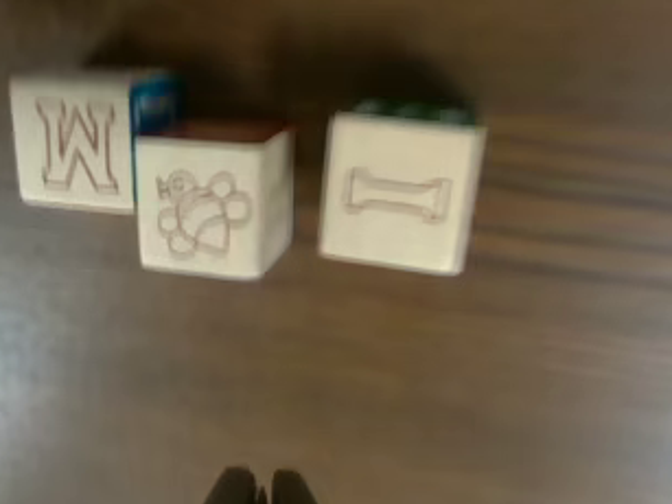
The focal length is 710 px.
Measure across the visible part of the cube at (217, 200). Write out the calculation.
Actual size ≈ 3.7 cm
Opposite edges: (141, 200), (292, 200)
Size in the image = 292 − 141 = 151 px
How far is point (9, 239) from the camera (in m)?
0.213
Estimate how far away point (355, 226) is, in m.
0.150
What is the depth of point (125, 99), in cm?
15.5
